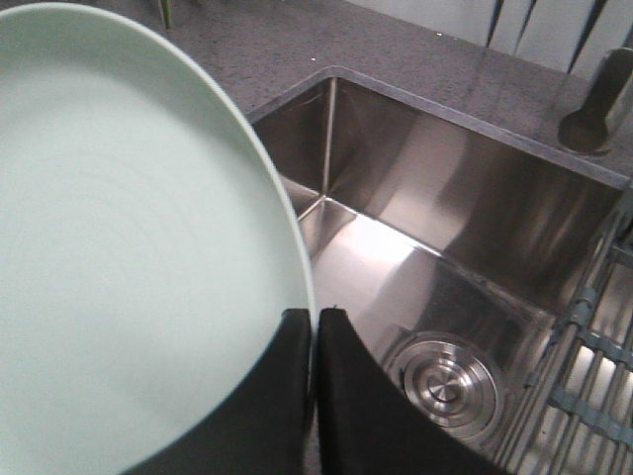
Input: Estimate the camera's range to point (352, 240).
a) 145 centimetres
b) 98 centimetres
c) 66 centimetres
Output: c
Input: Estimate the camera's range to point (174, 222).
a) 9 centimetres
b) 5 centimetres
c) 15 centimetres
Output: c
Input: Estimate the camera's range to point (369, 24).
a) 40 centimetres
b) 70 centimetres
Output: b
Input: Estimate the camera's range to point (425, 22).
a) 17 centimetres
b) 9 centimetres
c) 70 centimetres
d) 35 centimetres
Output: c
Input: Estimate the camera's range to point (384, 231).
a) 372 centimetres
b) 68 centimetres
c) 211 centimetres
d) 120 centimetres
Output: b
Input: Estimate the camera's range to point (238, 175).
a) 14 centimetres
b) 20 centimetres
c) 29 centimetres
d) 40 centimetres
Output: a
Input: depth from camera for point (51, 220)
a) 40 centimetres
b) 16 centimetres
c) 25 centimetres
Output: b
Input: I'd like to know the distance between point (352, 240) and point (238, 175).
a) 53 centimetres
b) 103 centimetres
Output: a
